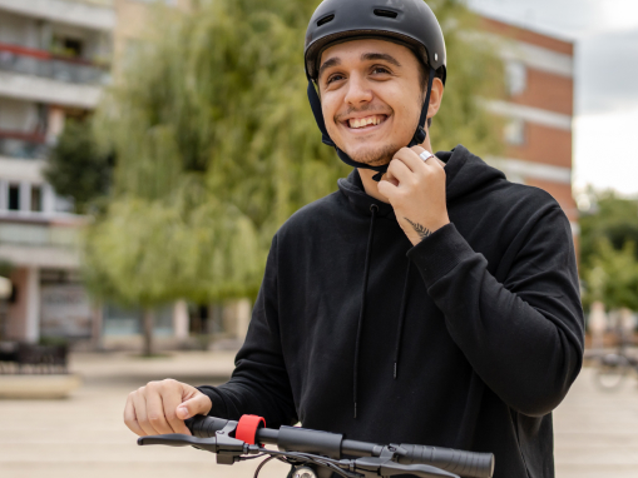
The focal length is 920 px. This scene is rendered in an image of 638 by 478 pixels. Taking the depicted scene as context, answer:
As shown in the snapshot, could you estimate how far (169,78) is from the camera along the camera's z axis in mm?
19055

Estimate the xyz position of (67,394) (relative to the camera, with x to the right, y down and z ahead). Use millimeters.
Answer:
(-4734, 2955, 17943)

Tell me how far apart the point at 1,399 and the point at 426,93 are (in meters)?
17.2

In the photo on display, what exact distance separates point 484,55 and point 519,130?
83.0 feet

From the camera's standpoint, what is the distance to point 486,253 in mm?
1617

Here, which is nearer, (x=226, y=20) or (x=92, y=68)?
(x=226, y=20)

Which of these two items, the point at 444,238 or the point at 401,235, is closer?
the point at 444,238

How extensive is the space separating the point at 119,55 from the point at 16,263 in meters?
17.1

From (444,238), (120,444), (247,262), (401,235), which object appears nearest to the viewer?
(444,238)

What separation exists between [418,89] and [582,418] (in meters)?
13.2

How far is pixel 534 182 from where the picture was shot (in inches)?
1648

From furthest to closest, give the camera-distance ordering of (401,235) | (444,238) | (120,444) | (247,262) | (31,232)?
1. (31,232)
2. (247,262)
3. (120,444)
4. (401,235)
5. (444,238)

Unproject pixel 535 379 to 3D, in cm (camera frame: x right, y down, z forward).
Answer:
(34, 22, 142)

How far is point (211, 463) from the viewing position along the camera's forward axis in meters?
9.77

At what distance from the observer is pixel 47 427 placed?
42.5 feet

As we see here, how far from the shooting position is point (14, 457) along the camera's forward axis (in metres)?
10.2

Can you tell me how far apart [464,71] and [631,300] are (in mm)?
25200

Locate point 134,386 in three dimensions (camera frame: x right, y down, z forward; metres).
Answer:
(-4.05, 3.26, 20.84)

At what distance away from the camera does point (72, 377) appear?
57.2 feet

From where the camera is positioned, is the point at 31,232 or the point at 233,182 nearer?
the point at 233,182

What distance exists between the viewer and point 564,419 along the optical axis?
13854mm

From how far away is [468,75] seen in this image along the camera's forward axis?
1809cm

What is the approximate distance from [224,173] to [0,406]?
5.78 metres
